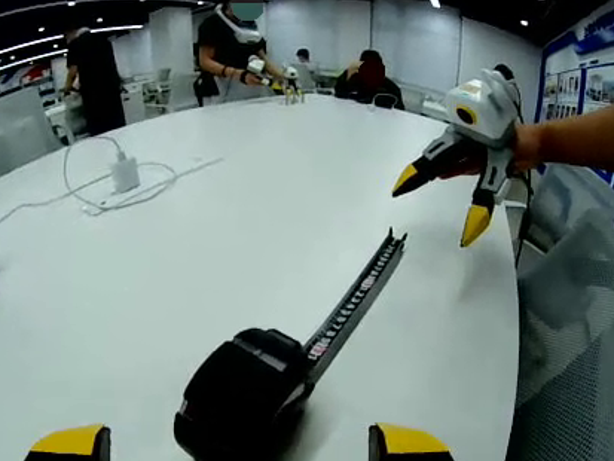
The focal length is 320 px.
In the real scene, pixel (425, 43) and pixel (106, 323) are separated by 6.24 m, point to point.
Seen from the camera, pixel (309, 52) lies at a depth of 5.88 m.
Taking depth into account, pixel (391, 75) and pixel (341, 354) are 6.26 m apart.
Measured from the camera, pixel (425, 43) is 4.74 m away.
In this photo, of pixel (391, 75) and pixel (341, 354), the more distant one is pixel (391, 75).
